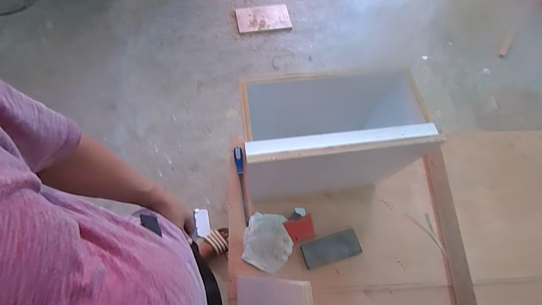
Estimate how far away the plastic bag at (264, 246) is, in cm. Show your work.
Edge pixels: (267, 213), (267, 272)
Physical size ≈ 21.0 cm
Size in pixels = 272 - 213 = 59 px
Focal length ≈ 260 px
Distance = focal length * physical size / size in pixels = 260 * 21.0 / 59 = 92.5 cm
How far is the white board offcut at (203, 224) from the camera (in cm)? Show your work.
Edge pixels: (199, 208), (204, 237)
Physical size ≈ 14.5 cm
Size in pixels = sqrt((204 - 199)^2 + (237 - 208)^2) = 29 px
Distance = focal length * physical size / size in pixels = 260 * 14.5 / 29 = 130.0 cm
